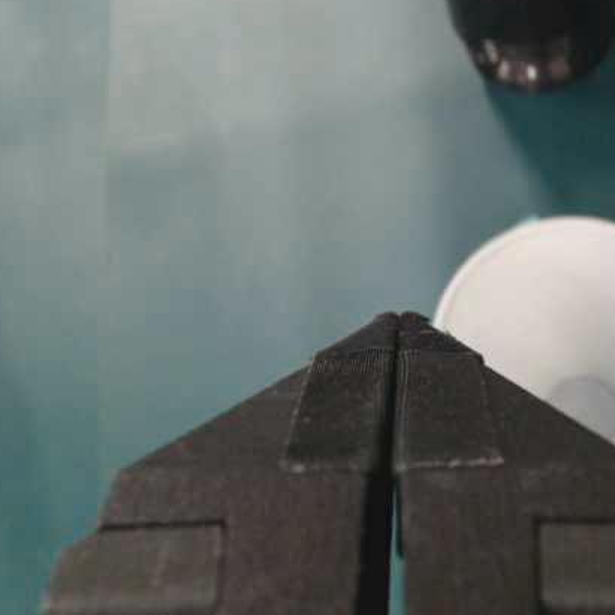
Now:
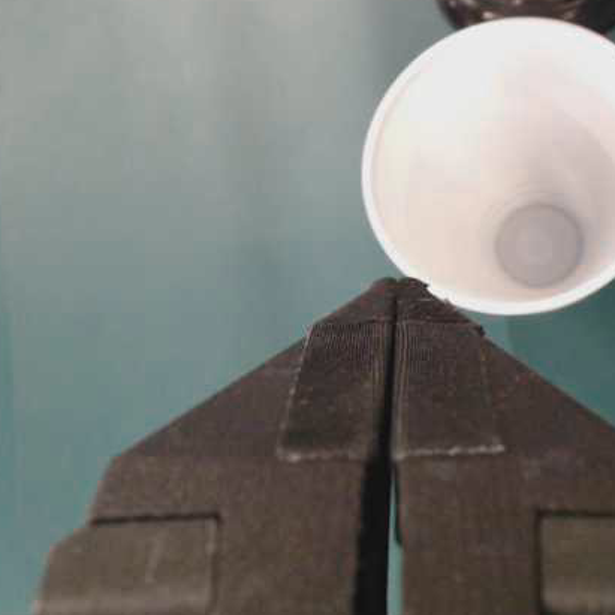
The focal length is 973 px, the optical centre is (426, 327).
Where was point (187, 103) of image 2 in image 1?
[252, 263]
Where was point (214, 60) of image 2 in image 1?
[277, 226]
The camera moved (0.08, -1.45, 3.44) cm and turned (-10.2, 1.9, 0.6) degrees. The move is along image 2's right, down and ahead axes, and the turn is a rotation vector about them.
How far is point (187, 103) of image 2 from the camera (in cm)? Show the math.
Match in image 1: (252, 263)
Lens distortion: small
With the camera's turn undone = (252, 263) rotated by (10.2, -1.9, -0.6) degrees = (211, 86)
Shift in x = 211 - 187 = 24 px
Pixels from centre = 211 - 426 = -215 px
Depth = (focal length × move right - pixels from centre × move ahead) / shift = (973 × 0.08 - (-215) × 3.44) / 24 = (77.84 - (-739.6)) / 24 = 817.44 / 24 = 34.1 cm
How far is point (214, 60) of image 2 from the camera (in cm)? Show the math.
Match in image 1: (277, 226)
Lens distortion: small
With the camera's turn undone = (277, 226) rotated by (10.2, -1.9, -0.6) degrees = (236, 46)
Shift in x = 236 - 214 = 22 px
Pixels from centre = 236 - 426 = -190 px
Depth = (focal length × move right - pixels from centre × move ahead) / shift = (973 × 0.08 - (-190) × 3.44) / 22 = (77.84 - (-653.6)) / 22 = 731.44 / 22 = 33.2 cm
